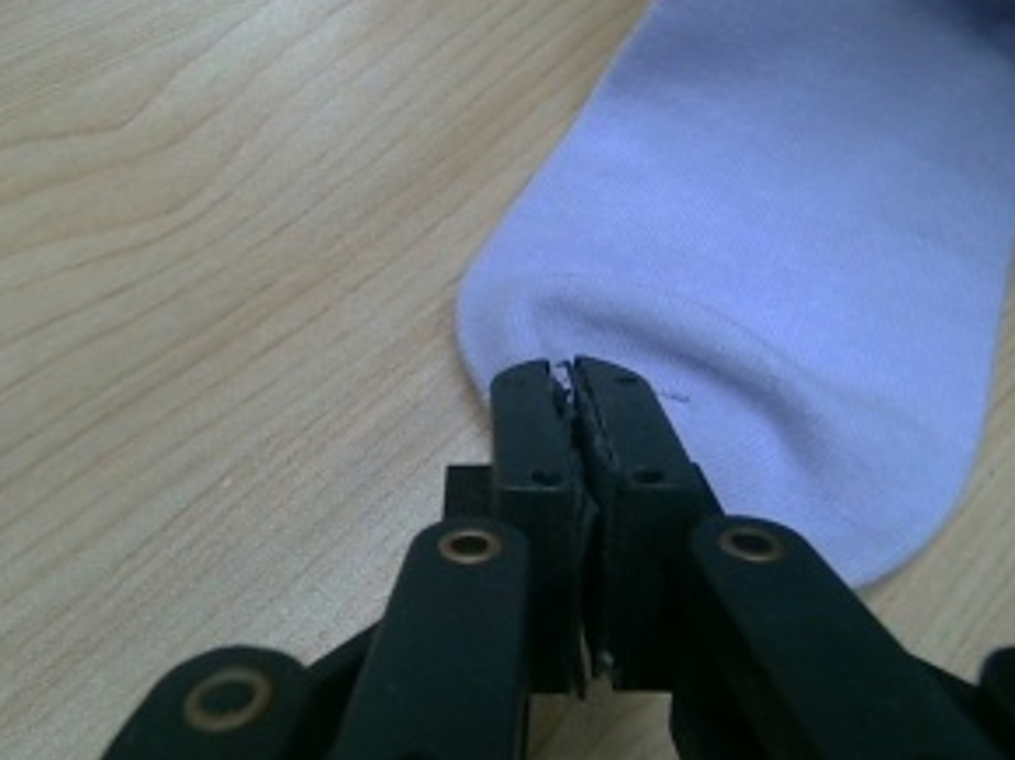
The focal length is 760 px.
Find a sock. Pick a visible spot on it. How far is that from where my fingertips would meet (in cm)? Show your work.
Where the fingertips would meet: at (548, 432), depth ≈ 11.4 cm
Sock: at (747, 246), depth ≈ 11.9 cm
Forward = object depth − fingertip depth = 11.9 − 11.4 = 0.5 cm
Right of the fingertips ≈ 3.2 cm
Down from the fingertips ≈ -2.9 cm
Straight-line distance = √(forward² + right² + down²) = √(0.5² + 3.2² + (-2.9)²) = 4.3 cm
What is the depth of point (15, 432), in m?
0.11
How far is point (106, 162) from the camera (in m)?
0.14
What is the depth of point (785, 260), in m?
0.12
